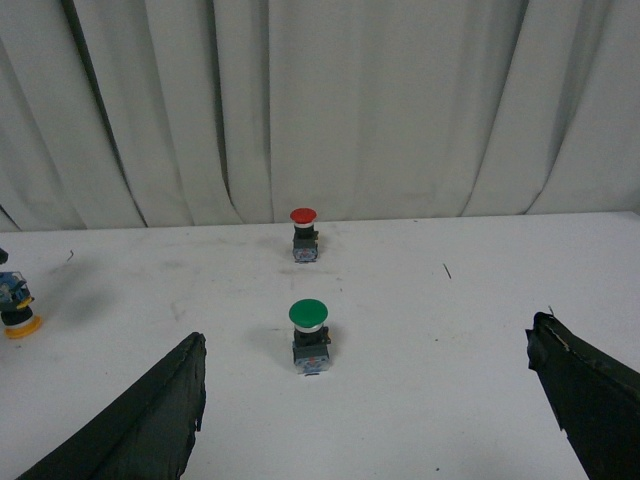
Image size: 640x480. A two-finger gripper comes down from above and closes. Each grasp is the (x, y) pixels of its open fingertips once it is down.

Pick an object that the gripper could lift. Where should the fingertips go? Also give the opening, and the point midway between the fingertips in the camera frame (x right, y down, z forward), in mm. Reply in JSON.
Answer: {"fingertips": [[285, 233], [323, 229]], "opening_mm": 57, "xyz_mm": [-24, -20, 587]}

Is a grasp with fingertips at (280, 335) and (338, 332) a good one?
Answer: Yes

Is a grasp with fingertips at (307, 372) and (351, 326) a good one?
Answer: No

